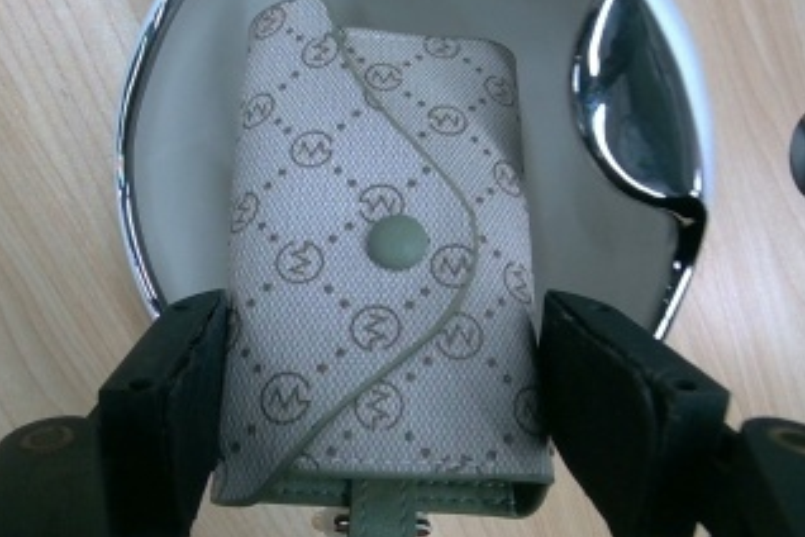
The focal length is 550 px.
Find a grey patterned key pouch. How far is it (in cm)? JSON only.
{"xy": [378, 259], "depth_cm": 8.9}
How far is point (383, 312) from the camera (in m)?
0.087
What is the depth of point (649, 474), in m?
0.067
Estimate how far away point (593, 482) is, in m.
0.078
